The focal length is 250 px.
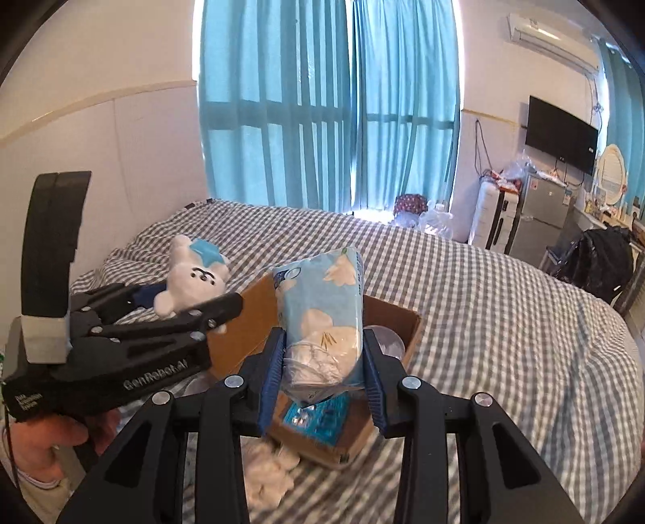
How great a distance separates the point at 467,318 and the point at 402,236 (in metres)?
0.27

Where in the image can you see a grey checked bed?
[504, 323]

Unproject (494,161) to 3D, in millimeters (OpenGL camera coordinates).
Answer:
(1386, 879, -1507)

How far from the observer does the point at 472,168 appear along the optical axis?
5.420 ft

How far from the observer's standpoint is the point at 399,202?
6.868ft

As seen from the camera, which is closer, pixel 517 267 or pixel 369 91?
pixel 517 267

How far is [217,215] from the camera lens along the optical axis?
0.78 metres

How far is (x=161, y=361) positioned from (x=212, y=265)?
0.09m

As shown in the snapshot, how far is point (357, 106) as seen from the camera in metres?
1.85

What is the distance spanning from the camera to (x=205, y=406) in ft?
0.19

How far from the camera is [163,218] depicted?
2.384 feet

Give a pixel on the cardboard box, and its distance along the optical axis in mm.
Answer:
(238, 327), 327 mm

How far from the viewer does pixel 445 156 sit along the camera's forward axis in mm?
1824

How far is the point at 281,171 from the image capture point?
1.30 metres

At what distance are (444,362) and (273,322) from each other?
277mm

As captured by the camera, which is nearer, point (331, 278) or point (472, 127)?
point (331, 278)

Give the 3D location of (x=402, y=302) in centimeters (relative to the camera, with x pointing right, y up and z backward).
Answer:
(14.5, -5.8, -43.2)

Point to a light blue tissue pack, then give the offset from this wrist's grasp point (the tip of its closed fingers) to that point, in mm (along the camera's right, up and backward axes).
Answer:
(323, 315), offset (-1, 17, 20)

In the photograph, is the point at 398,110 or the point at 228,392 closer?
the point at 228,392

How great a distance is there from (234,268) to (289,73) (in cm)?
122.9

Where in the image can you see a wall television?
[560, 133]
